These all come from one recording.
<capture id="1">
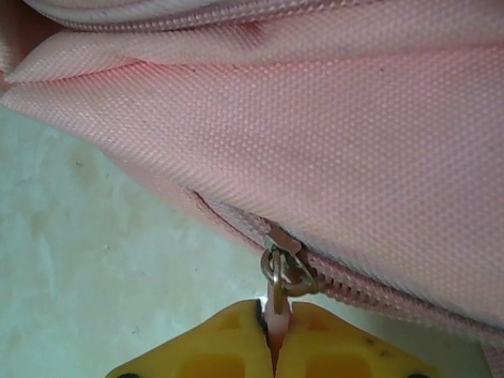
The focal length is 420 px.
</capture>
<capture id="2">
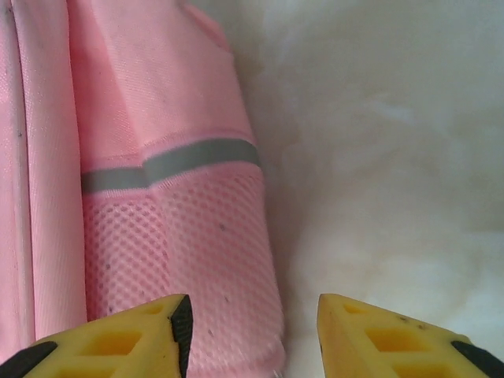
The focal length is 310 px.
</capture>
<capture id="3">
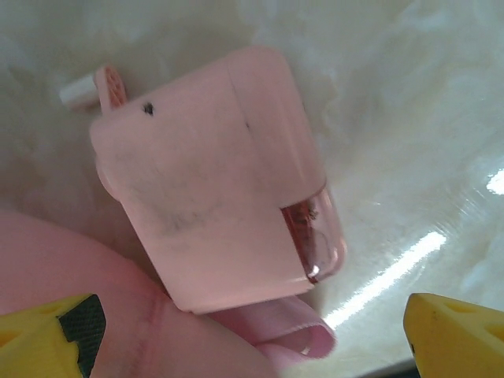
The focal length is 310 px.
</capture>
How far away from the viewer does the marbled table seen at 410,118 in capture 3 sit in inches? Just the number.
5.1

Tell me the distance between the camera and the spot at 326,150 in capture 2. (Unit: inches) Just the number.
5.5

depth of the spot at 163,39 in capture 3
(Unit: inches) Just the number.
5.2

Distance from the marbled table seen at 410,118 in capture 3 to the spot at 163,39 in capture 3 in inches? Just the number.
4.3

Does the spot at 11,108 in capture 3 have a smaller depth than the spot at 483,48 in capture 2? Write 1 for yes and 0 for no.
0

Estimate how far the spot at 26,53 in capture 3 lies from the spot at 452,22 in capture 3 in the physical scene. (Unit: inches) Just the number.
7.2

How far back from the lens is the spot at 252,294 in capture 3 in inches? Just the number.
4.5

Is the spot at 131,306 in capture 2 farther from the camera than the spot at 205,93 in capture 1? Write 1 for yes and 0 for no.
1

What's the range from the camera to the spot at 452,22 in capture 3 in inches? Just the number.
4.6

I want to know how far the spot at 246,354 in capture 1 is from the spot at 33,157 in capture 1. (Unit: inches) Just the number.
7.5

